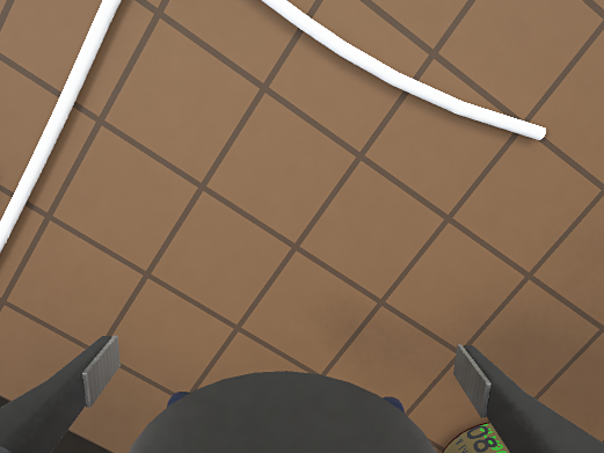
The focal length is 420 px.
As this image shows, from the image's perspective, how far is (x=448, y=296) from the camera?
233mm

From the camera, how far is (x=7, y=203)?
0.210 metres

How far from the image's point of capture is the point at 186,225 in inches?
8.53

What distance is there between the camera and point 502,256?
22.8cm

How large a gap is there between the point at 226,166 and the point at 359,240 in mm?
78

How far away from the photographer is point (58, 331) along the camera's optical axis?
22.9cm

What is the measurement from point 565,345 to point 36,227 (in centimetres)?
29.5

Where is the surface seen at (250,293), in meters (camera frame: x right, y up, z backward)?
(-0.028, -0.037, -0.228)

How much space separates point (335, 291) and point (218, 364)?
79 millimetres

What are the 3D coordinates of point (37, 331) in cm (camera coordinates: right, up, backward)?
(-14.6, -5.8, -22.9)

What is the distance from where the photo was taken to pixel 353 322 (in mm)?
235

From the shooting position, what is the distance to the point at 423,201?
8.61 inches

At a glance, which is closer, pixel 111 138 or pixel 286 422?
pixel 286 422

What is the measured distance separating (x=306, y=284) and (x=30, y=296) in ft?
0.488

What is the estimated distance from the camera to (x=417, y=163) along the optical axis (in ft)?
0.701

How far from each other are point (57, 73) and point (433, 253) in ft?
0.671

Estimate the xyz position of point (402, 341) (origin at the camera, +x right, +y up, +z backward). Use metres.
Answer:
(0.057, -0.065, -0.239)

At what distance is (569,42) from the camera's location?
0.663 ft

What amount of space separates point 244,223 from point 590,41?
185mm
